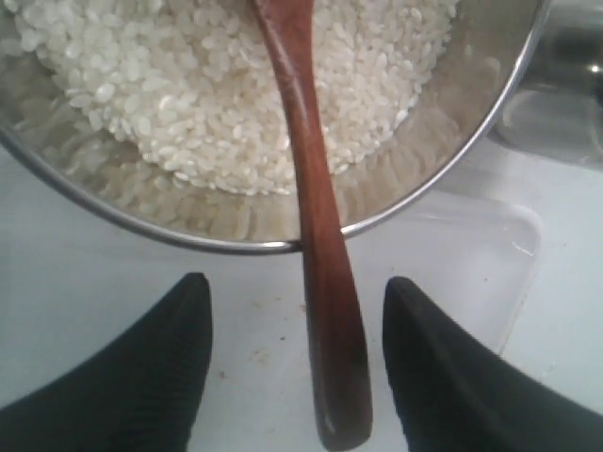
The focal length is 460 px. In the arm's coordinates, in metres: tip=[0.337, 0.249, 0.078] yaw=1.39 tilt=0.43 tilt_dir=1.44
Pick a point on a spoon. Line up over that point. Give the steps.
Spoon: pixel (315, 235)
Spot straight below the gripper: (298, 327)
Offset right in the image: about 0.000 m
Offset up in the image: about 0.028 m
Image right, in the arm's axes = (cos(yaw), sin(yaw)) = (cos(1.39), sin(1.39)) = (0.180, 0.984)
Image up, in the arm's axes = (-sin(yaw), cos(yaw)) = (-0.984, 0.180)
Move = offset right * image right + offset up * image up = 0.000 * (0.180, 0.984) + 0.028 * (-0.984, 0.180) = (-0.028, 0.005) m
Goal = tip + move = (0.337, 0.249) + (-0.028, 0.005) = (0.309, 0.254) m
Length of the move = sqrt((-0.028)^2 + 0.005^2) = 0.028 m
Lined up before the move (within 0.02 m)? 0.028 >= 0.02, so no
